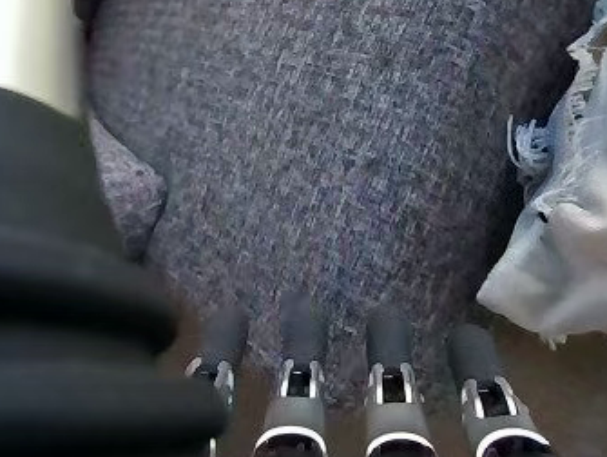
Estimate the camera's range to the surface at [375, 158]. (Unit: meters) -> 0.278 meters
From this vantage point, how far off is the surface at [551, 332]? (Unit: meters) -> 0.280 meters
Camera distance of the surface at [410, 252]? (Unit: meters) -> 0.281 meters
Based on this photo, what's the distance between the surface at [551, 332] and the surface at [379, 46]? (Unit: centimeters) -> 16.9 centimeters
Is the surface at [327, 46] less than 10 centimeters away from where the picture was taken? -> No
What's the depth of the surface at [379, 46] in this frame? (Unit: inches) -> 11.5 inches
